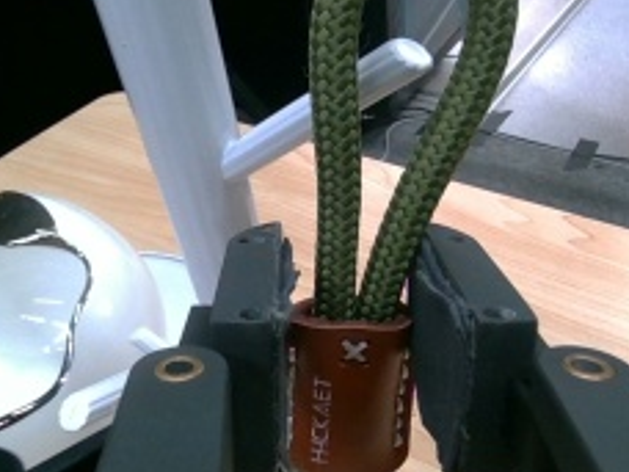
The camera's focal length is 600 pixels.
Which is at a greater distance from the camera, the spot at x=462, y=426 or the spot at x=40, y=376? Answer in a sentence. Looking at the spot at x=462, y=426 and the spot at x=40, y=376, the one further back is the spot at x=40, y=376.
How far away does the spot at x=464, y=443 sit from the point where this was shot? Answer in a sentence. From where the picture was taken, the spot at x=464, y=443 is about 0.077 m away.
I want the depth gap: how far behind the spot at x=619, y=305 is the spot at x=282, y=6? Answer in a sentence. How much farther the spot at x=282, y=6 is than the spot at x=619, y=305 from the camera: 0.970 m.
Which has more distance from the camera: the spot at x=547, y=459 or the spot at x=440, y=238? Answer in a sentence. In this photo, of the spot at x=440, y=238 and the spot at x=547, y=459, the more distant one is the spot at x=440, y=238.
